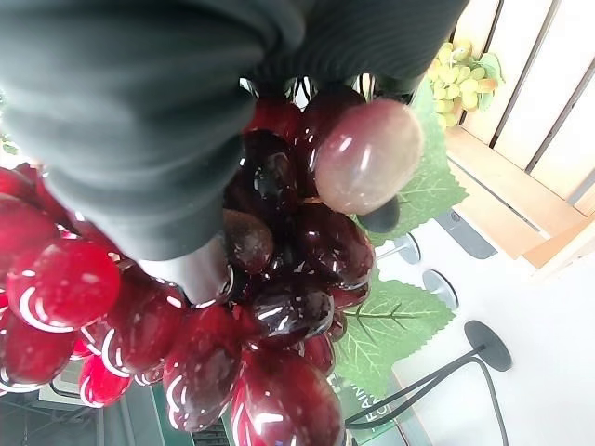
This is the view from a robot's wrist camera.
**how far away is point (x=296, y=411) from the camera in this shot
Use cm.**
8.5 centimetres.

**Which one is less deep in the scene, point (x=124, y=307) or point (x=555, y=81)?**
Point (x=124, y=307).

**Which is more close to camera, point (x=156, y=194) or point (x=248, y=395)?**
Point (x=156, y=194).

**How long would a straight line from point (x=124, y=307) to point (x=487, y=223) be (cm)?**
44.1 centimetres.

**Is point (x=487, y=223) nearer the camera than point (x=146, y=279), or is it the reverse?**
Point (x=146, y=279).

